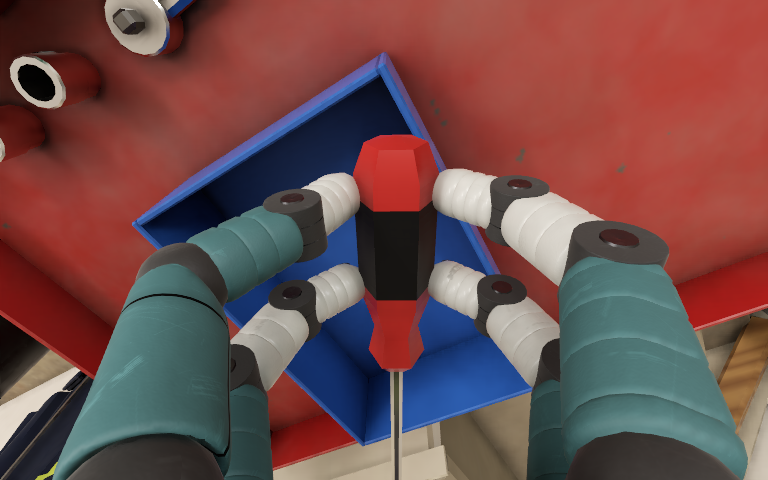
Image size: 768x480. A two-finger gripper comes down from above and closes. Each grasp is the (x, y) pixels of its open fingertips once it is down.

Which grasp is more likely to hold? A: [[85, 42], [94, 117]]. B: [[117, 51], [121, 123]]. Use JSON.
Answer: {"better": "A", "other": "slips"}

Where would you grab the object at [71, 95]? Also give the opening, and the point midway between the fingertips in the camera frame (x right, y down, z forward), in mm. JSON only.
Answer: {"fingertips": [[46, 29], [95, 120]], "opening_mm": 51, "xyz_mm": [-186, -97, 221]}

